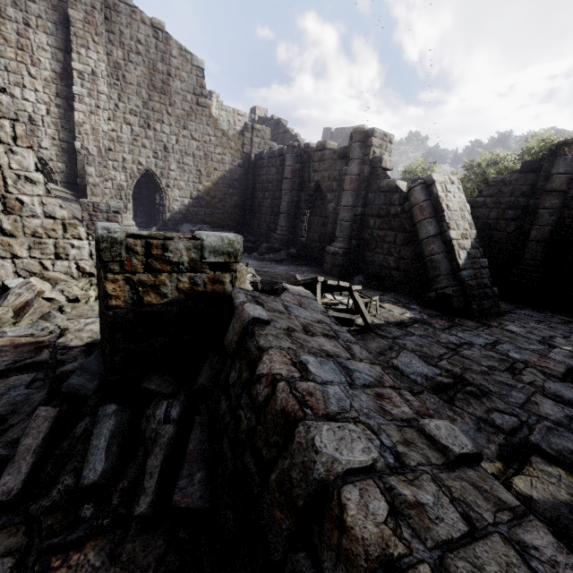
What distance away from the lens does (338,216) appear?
1242cm

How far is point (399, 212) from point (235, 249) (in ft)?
30.3

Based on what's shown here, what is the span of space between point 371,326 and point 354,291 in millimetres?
976

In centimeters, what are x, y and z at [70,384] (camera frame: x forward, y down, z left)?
(306, 105, 231)

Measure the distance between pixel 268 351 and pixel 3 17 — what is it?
61.7 feet

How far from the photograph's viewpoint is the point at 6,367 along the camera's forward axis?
3.87 metres

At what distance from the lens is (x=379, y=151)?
37.8 ft

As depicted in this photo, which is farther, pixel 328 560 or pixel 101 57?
pixel 101 57

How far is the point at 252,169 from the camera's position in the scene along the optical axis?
19141 millimetres

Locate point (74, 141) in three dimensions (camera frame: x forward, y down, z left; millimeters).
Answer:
(13656, -6892, 10093)

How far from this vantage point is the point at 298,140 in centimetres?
2288

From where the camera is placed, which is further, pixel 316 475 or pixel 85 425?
pixel 85 425

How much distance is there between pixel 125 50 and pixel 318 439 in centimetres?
1950

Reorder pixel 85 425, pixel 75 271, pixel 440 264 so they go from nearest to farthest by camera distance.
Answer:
1. pixel 85 425
2. pixel 75 271
3. pixel 440 264

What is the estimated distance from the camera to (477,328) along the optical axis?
24.9ft

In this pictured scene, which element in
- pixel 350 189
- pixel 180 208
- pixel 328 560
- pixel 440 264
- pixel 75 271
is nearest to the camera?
pixel 328 560

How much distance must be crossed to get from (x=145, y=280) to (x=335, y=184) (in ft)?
39.4

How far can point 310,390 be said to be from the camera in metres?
1.81

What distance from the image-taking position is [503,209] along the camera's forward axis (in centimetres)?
1218

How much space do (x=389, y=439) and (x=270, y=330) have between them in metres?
1.14

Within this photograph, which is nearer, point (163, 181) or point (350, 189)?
point (350, 189)

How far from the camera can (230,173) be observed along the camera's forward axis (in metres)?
18.6

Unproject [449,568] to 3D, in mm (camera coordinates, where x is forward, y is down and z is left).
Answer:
(1108, 1089, -632)
